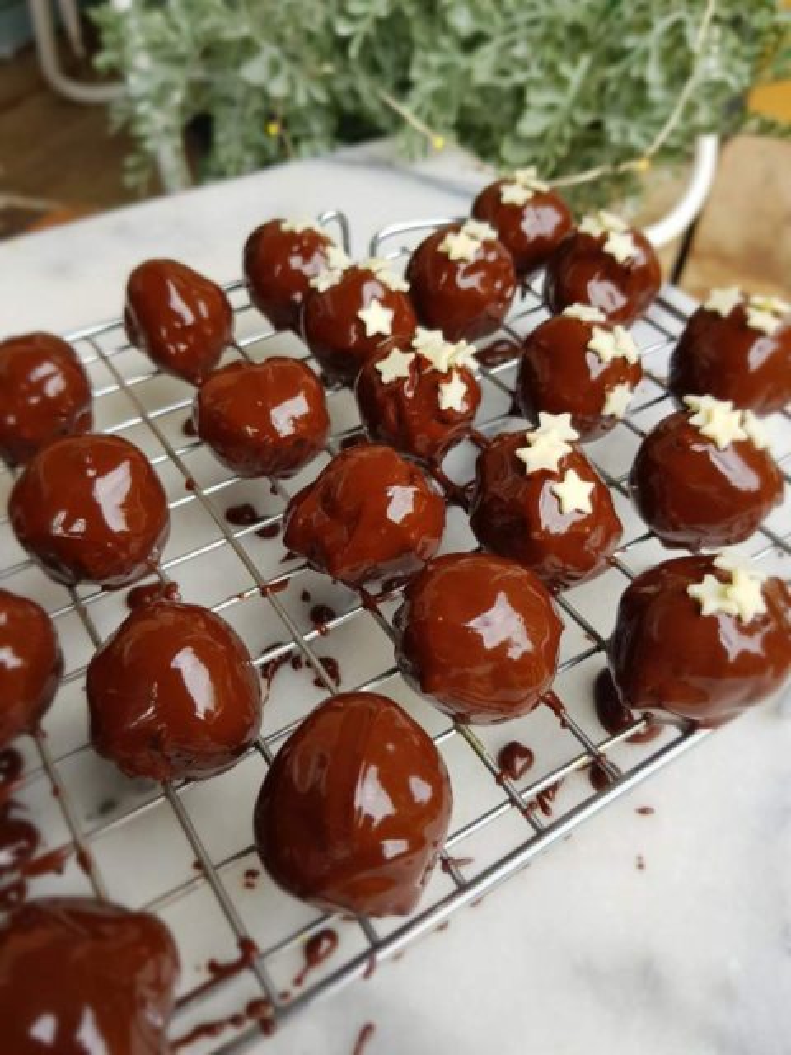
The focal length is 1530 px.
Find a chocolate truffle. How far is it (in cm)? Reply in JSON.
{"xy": [355, 808], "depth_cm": 25.5}
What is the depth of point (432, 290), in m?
0.363
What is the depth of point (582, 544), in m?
0.304
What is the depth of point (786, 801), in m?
0.305
